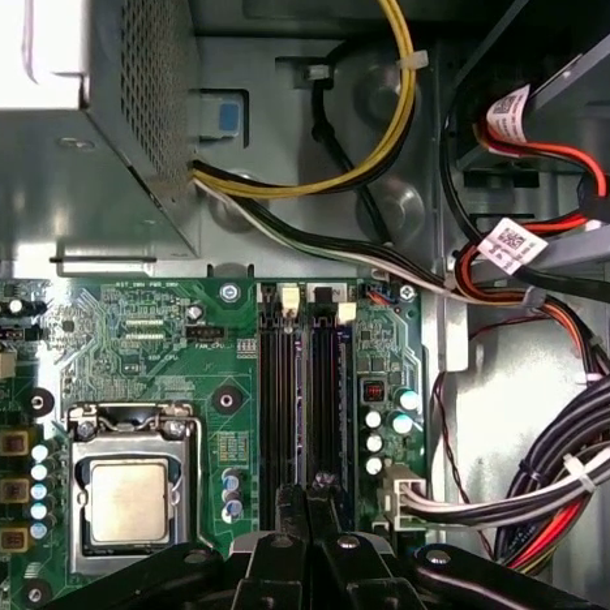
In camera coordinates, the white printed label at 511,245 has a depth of 14.2 cm.
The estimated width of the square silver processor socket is 3.1 cm.
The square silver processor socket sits 20.0 cm from the camera.
